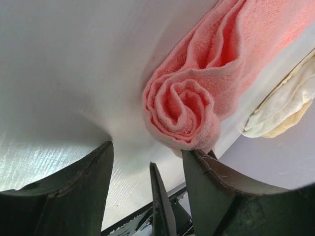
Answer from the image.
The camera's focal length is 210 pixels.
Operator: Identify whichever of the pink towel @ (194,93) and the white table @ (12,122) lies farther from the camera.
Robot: the pink towel
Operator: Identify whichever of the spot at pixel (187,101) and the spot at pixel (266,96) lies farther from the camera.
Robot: the spot at pixel (266,96)
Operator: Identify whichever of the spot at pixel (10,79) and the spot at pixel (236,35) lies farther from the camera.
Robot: the spot at pixel (236,35)
